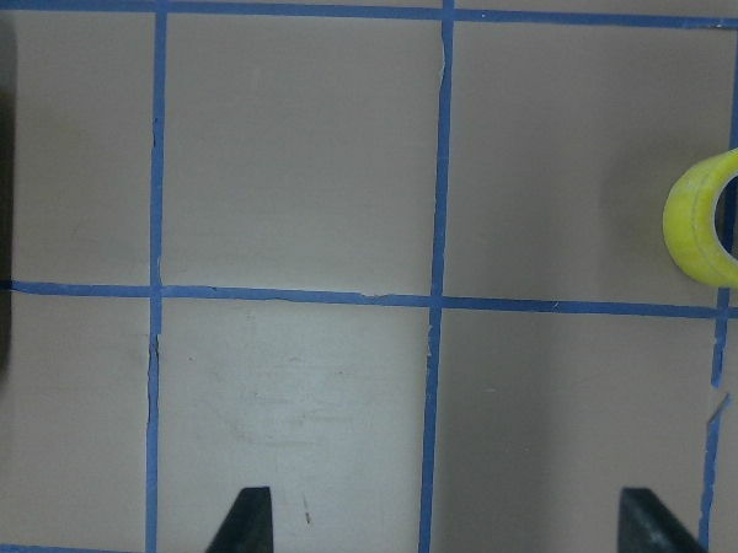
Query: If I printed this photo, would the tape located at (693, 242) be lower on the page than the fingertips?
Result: no
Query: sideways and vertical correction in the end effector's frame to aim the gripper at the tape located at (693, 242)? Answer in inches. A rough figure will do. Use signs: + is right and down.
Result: 8, -3
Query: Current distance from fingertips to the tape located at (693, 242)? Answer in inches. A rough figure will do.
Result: 14
